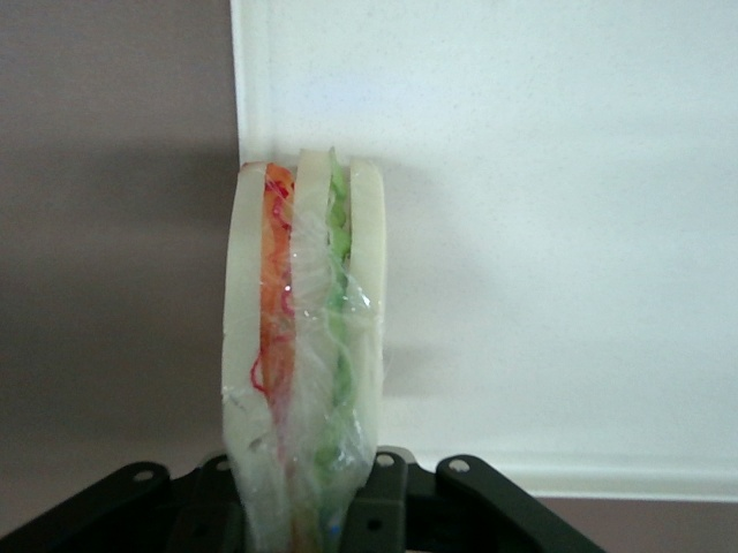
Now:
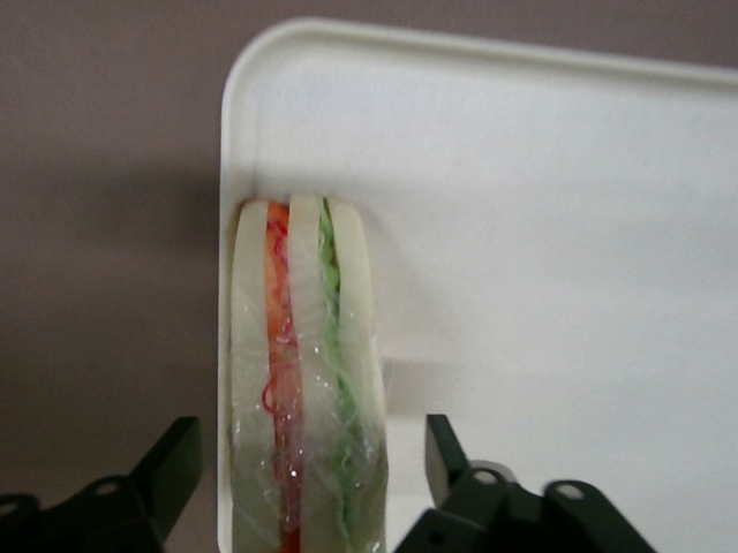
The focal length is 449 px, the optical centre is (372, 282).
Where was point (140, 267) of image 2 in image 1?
[156, 160]
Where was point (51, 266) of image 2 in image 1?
[66, 164]
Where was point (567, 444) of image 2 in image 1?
[601, 325]
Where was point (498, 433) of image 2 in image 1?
[530, 317]
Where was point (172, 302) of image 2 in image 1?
[192, 195]
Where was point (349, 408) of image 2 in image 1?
moved
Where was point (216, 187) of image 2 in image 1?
[228, 65]
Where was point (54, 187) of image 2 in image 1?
[60, 75]
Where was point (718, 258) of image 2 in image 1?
out of view
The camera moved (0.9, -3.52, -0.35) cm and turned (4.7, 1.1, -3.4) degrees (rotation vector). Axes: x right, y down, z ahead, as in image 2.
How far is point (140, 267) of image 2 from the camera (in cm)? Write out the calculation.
Match in image 1: (156, 160)
Lens distortion: small
Corrected for the turn = (156, 160) rotated by (-4.7, -1.1, 3.4) degrees = (156, 185)
Parallax in y = 185 − 267 = -82 px
Pixels from centre = 185 − 282 = -97 px
Depth = (focal length × move down − pixels from centre × move ahead) ÷ parallax = (449 × (-3.52) − (-97) × (-0.35)) ÷ (-82) = (-1580.48 − 33.95) ÷ (-82) = -1614.43 ÷ (-82) = 19.7 cm
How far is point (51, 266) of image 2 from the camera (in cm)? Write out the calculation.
Match in image 1: (66, 164)
Lens distortion: small
Corrected for the turn = (66, 164) rotated by (-4.7, -1.1, 3.4) degrees = (66, 183)
Parallax in y = 183 − 266 = -83 px
Pixels from centre = 183 − 282 = -99 px
Depth = (focal length × move down − pixels from centre × move ahead) ÷ parallax = (449 × (-3.52) − (-99) × (-0.35)) ÷ (-83) = (-1580.48 − 34.65) ÷ (-83) = -1615.13 ÷ (-83) = 19.5 cm
